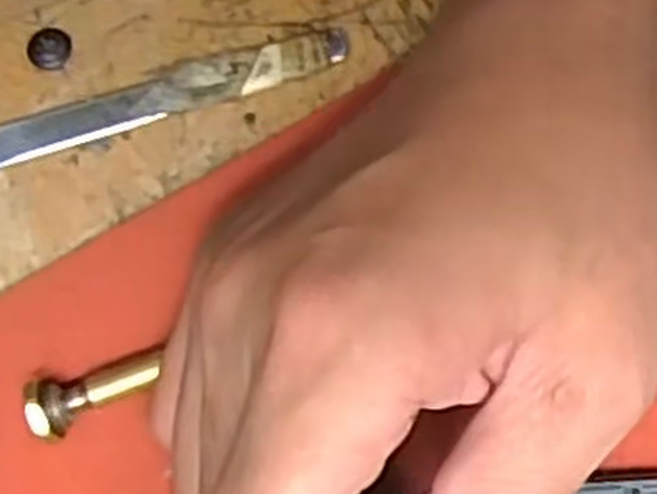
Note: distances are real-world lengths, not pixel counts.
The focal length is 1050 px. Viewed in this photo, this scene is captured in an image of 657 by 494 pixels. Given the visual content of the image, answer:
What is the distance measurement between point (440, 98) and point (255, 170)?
74 millimetres

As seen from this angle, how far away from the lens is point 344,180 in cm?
18.2

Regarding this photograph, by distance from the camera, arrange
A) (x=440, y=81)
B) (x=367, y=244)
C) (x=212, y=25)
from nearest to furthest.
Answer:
(x=367, y=244) → (x=440, y=81) → (x=212, y=25)

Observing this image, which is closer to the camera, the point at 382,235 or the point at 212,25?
the point at 382,235

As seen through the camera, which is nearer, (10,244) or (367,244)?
(367,244)

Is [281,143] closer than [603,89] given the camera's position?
No

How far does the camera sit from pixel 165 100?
0.256 metres

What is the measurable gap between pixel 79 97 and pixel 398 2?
0.082 metres

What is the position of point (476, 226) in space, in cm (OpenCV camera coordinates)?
(2.4, -0.3, 16.9)

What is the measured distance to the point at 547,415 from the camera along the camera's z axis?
0.581 feet

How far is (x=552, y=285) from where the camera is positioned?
6.78 inches

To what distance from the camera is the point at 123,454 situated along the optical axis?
0.238m

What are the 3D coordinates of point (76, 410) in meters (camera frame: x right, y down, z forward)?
(-0.055, 0.036, 0.235)

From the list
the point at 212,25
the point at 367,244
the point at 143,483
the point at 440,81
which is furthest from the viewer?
the point at 212,25

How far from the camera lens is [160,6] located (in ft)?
0.872

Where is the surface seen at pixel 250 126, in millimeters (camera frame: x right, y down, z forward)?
(-19, -29, 258)

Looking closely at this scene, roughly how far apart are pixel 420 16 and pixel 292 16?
32mm

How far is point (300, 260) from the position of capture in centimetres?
17.0

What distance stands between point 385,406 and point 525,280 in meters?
0.031

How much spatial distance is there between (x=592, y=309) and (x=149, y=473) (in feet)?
0.367

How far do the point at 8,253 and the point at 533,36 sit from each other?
137 millimetres

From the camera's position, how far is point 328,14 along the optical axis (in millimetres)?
262

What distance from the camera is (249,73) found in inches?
10.12
